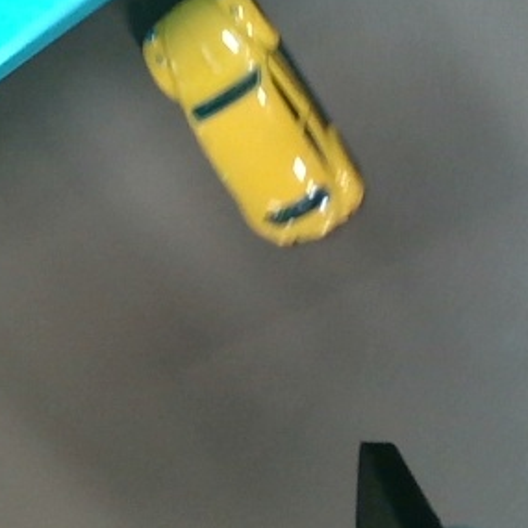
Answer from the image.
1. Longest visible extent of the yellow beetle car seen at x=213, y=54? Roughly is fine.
10cm.
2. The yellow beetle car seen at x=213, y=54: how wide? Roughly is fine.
5cm.
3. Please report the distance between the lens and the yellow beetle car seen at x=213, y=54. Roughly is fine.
26cm.
